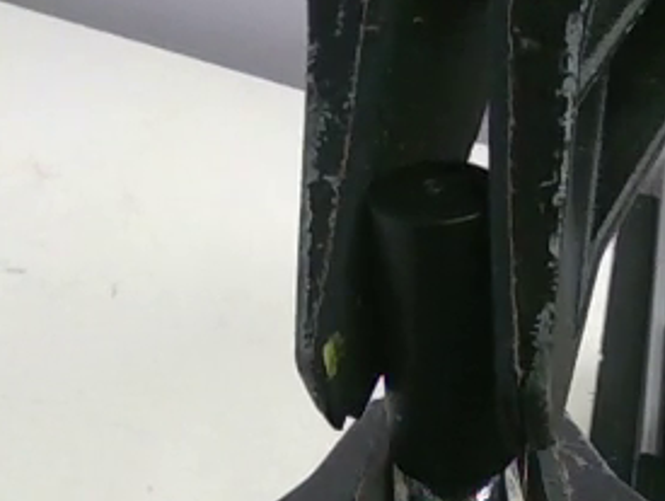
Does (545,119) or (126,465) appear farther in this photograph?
(126,465)

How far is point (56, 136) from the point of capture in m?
0.790

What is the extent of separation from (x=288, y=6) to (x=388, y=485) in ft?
2.650

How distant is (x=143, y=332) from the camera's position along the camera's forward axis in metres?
0.660

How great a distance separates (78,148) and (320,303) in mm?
711

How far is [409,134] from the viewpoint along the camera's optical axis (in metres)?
0.105

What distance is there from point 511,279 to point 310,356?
0.082 feet

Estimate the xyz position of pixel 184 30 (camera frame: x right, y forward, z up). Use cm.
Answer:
(-13.6, 94.1, 20.7)

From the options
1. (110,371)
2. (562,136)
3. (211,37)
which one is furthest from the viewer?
(211,37)

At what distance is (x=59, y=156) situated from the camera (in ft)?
2.540

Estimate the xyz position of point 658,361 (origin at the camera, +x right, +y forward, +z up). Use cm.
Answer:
(24.8, 69.3, -8.4)

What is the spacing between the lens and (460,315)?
102 mm

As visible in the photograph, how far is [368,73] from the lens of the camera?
0.324ft

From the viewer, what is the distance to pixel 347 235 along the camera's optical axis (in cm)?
10.3

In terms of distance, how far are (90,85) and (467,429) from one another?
2.556 feet

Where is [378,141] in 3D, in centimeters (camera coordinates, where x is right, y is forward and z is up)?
(0.5, 10.1, 1.1)

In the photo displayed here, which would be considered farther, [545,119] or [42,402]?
[42,402]

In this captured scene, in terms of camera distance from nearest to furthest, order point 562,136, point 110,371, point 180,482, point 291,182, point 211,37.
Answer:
point 562,136, point 180,482, point 110,371, point 291,182, point 211,37

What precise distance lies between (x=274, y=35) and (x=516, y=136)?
0.844 m

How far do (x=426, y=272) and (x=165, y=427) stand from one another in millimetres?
533

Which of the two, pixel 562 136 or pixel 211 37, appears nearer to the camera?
pixel 562 136

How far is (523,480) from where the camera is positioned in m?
0.112

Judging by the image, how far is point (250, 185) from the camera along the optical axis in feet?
2.554
